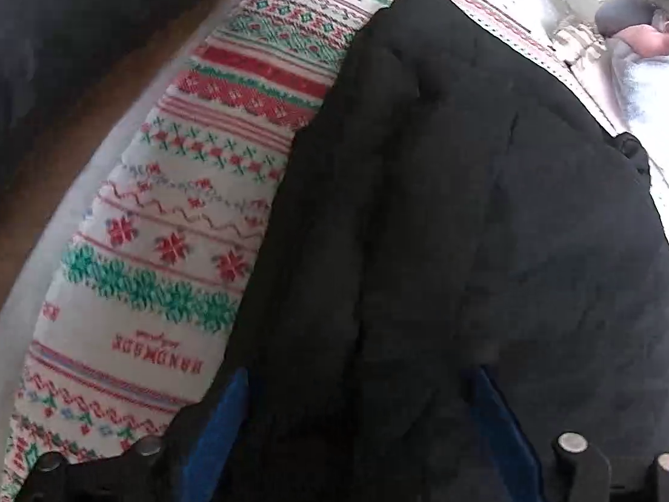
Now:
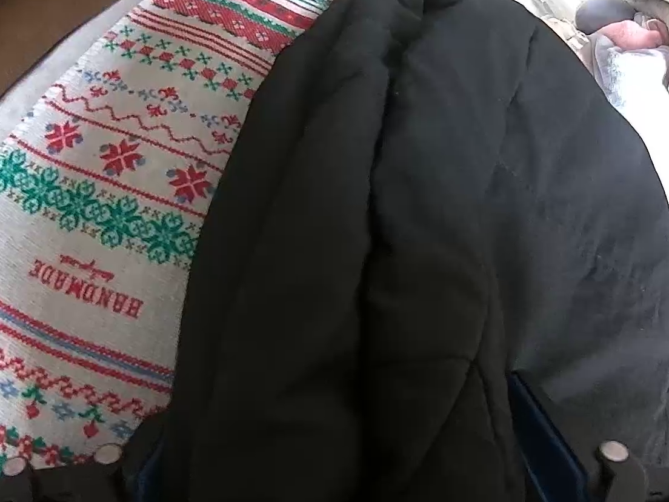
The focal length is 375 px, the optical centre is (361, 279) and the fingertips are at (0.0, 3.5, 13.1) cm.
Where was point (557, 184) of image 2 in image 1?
[545, 242]
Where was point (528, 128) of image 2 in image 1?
[513, 199]
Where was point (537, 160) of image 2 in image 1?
[524, 225]
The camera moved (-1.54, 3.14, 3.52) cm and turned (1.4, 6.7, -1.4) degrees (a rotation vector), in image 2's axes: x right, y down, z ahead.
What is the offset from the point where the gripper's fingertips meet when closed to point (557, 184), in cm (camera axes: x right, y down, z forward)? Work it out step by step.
Same point in image 1: (545, 242)
Lens distortion: too large to triangulate
Depth ≈ 15.7 cm
Right of the camera ≈ 9.3 cm
Down from the camera ≈ -4.6 cm
Offset = (right, down, depth) - fingertips = (9.3, -4.6, 15.7) - (0.0, 3.5, 13.1) = (9.3, -8.1, 2.6) cm
Between the fingers? no
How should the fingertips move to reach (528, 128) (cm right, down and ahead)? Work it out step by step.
Same point in image 1: (513, 199)
Lens distortion: too large to triangulate
Depth ≈ 15.1 cm
Right of the camera ≈ 7.7 cm
Down from the camera ≈ -7.0 cm
Offset = (right, down, depth) - fingertips = (7.7, -7.0, 15.1) - (0.0, 3.5, 13.1) = (7.7, -10.5, 2.0) cm
Between the fingers? no
